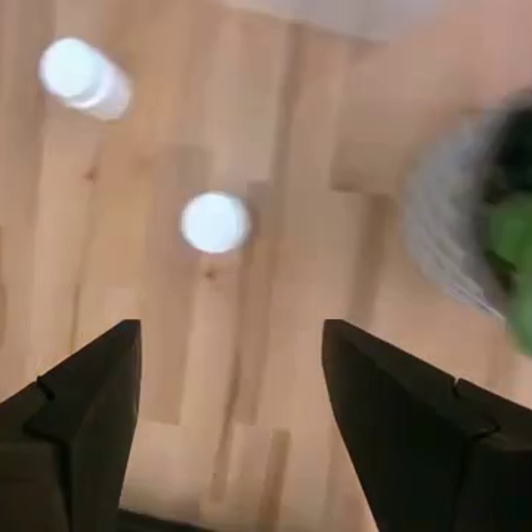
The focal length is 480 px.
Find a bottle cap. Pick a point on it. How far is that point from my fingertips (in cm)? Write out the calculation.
Where the fingertips would meet: at (245, 349), depth: about 10.9 cm
Bottle cap: at (212, 222), depth: about 29.0 cm
Forward = object depth - fingertip depth = 29.0 - 10.9 = 18.1 cm
Right of the fingertips: about -0.2 cm
Down from the fingertips: about -4.5 cm
Total distance = sqrt(forward^2 + right^2 + down^2) = sqrt(18.1^2 + (-0.2)^2 + (-4.5)^2) = 18.7 cm
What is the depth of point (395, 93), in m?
0.33
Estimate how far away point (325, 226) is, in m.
0.35
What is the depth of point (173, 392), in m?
0.39
